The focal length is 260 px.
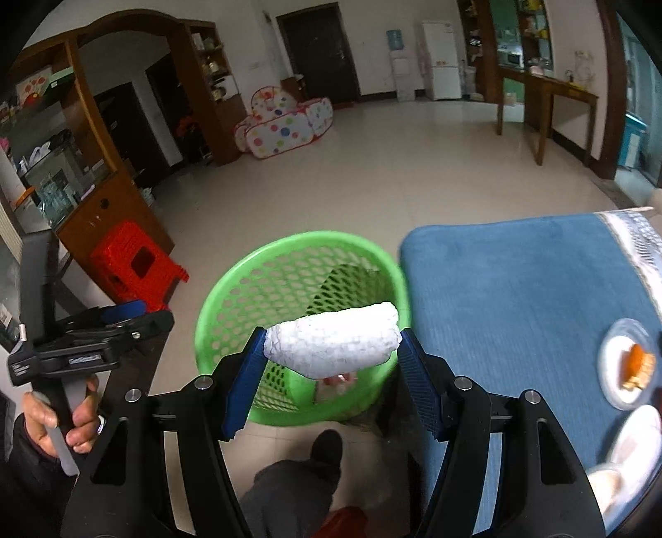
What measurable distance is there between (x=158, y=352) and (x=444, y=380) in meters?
1.421

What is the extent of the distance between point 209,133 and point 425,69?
343.3 centimetres

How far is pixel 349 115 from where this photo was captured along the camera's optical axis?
3.210 m

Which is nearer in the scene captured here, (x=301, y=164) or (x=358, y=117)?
(x=301, y=164)

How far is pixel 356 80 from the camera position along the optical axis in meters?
3.490

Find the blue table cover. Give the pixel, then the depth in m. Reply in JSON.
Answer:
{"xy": [517, 298], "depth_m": 0.195}

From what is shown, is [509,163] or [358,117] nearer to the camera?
[509,163]

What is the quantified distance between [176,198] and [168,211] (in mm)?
281

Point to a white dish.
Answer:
[637,435]

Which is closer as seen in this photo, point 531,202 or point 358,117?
point 531,202

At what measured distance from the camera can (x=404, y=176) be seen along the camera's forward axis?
1710 mm

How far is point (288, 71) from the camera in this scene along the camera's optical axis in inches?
129.55

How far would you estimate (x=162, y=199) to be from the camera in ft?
9.081

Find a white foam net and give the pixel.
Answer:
[331, 342]

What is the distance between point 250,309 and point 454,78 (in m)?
4.459

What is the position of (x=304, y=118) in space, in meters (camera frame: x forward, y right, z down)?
(2.365, -0.300, -1.572)

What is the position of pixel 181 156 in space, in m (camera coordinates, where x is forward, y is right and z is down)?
(3.451, -2.540, -1.857)

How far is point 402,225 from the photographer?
1.348 metres

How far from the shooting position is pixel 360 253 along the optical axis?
33.8 centimetres

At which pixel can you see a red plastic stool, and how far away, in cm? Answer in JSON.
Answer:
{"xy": [133, 265], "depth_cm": 105.8}

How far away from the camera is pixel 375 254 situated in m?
0.315
